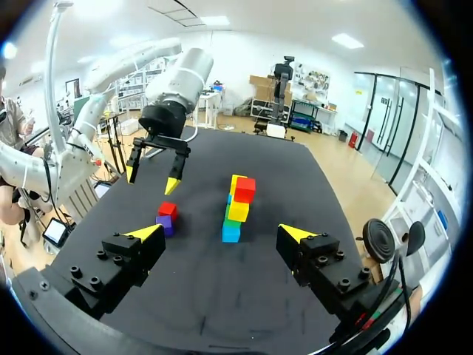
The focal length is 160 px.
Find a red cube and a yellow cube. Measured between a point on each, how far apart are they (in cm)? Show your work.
Red cube: pixel (245, 188), depth ≈ 23.6 cm
Yellow cube: pixel (239, 211), depth ≈ 24.3 cm
Gap in the image plane ≈ 3.8 cm
Depth gap = 24.3 − 23.6 = 0.7 cm
Distance = √(gap in the image plane² + depth gap²) = √(3.8² + 0.7²) = 3.9 cm
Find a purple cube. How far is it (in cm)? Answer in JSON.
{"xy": [161, 220], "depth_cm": 27.1}
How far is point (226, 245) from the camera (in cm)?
27.4
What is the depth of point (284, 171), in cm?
51.0
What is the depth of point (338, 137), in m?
3.70
